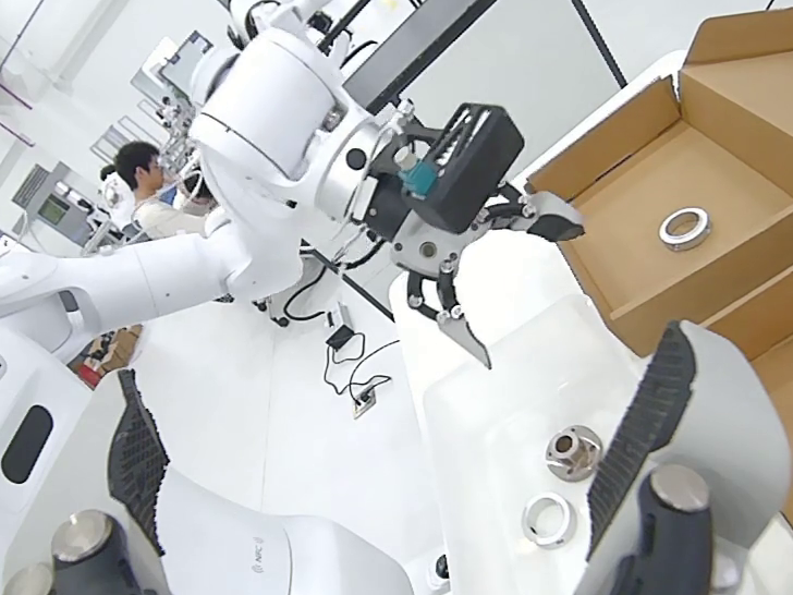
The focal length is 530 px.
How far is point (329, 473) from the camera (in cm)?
223.5
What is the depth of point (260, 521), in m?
0.539
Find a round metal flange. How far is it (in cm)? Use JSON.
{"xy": [699, 225], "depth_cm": 54.1}
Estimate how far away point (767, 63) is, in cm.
60.2
